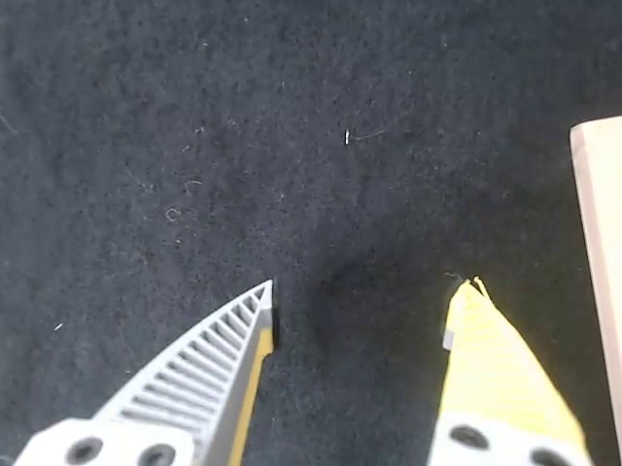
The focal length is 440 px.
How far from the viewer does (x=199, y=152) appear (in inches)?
5.76

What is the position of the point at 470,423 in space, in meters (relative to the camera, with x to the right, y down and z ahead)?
(0.030, 0.035, 0.079)

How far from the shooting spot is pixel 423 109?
5.43 inches

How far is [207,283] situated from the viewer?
14.6cm

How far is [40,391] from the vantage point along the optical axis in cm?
15.3

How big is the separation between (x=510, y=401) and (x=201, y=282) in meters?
0.096

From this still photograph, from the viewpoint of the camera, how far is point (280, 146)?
143 millimetres

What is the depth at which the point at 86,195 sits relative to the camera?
0.495 feet

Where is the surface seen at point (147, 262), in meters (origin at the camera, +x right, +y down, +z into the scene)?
(-0.051, 0.012, 0.148)

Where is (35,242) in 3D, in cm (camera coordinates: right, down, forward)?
(-9.1, 0.5, 15.3)

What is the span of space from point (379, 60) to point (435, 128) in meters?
0.028

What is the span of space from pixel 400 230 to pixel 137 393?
0.088 m

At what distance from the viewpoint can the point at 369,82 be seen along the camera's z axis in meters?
0.140

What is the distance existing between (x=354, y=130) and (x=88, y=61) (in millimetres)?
93

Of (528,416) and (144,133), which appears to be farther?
(144,133)

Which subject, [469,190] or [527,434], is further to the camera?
[469,190]

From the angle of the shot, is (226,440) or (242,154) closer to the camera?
(226,440)

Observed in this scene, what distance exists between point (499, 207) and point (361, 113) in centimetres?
5.1

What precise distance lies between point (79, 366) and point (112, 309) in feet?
0.075

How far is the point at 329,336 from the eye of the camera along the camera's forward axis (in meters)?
0.140

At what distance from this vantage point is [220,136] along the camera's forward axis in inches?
5.73
